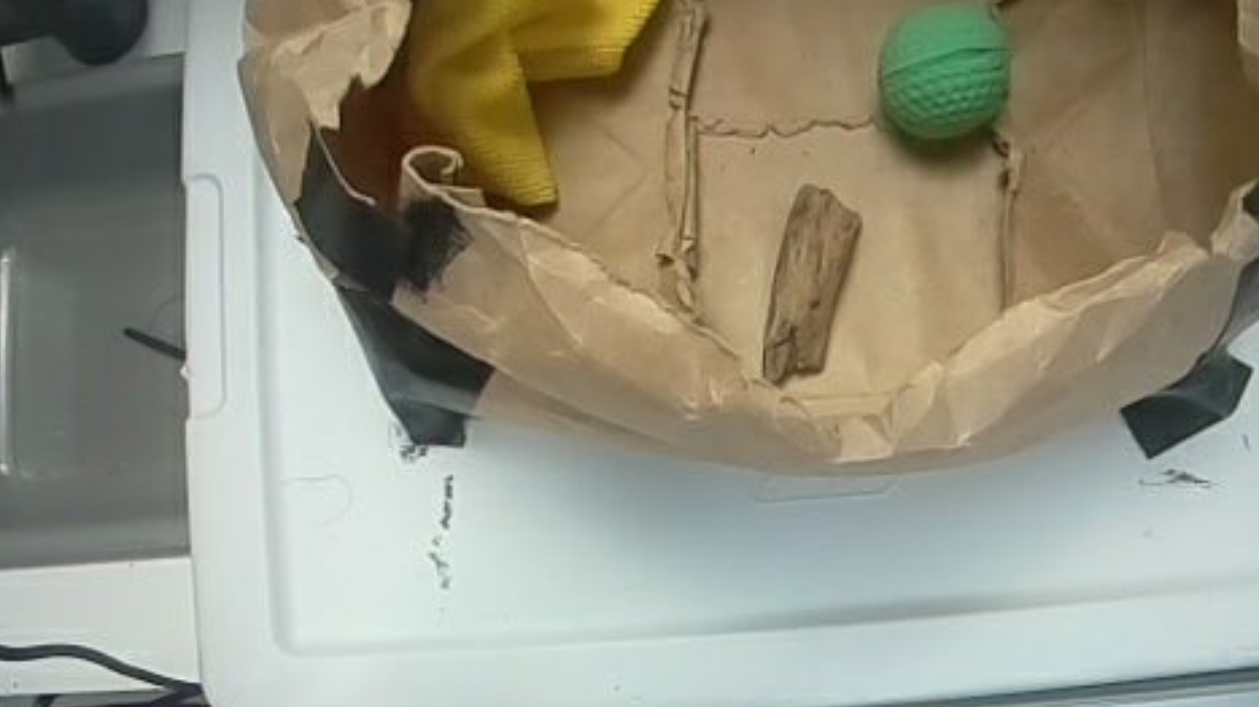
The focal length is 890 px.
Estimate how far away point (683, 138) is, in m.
0.285
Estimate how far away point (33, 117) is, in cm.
30.9
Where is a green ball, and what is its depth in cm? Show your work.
Pixel: (944, 74)
Edge pixels: (944, 6), (944, 138)
Size in the image = 138 - 6 = 132 px
Real size: about 3.7 cm
Depth = focal length * real size / size in the image = 890 * 3.7 / 132 = 24.9 cm
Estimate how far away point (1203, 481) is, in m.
0.278
